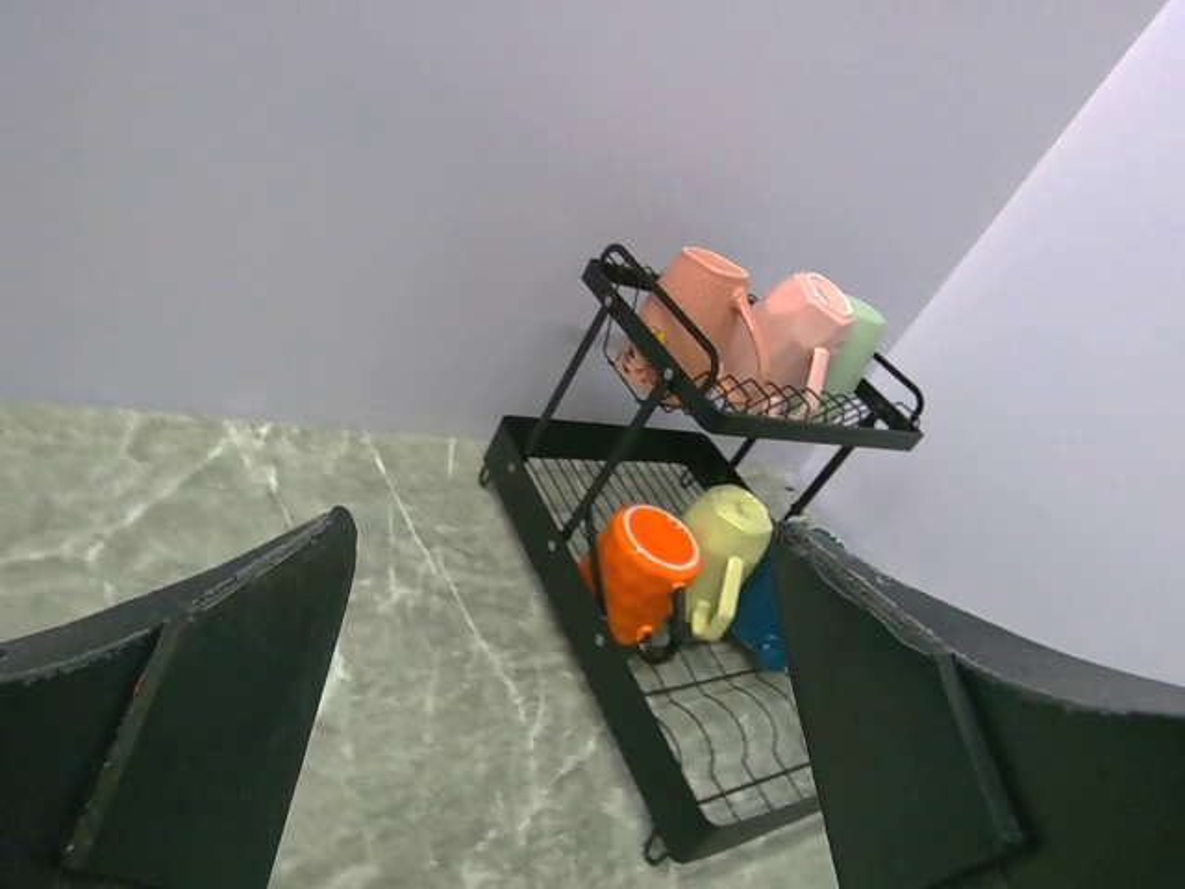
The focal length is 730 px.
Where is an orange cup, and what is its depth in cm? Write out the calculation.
Pixel: (648, 547)
Endpoints: (598, 549), (672, 595)
Span in pixels = √((672 − 598)² + (595 − 549)²) = 87 px
Real span ≈ 6.8 cm
Depth = focal length × real span ÷ span in pixels = 730 × 6.8 ÷ 87 = 57.1 cm
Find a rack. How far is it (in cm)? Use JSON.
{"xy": [706, 726], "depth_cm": 60.3}
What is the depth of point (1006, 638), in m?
0.09
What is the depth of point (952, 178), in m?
0.78
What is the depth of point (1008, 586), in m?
0.80
